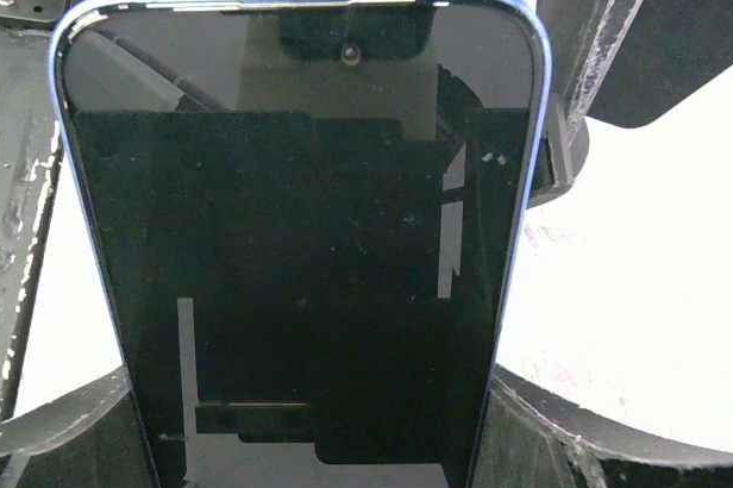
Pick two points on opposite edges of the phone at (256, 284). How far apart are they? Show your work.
Actual size ≈ 6.8 cm
Edges: (104, 285), (505, 284)
Size in the image = √((505 − 104)² + (285 − 284)²) = 401 px
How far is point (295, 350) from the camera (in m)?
0.092
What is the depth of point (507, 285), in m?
0.087
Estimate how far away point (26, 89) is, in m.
0.324
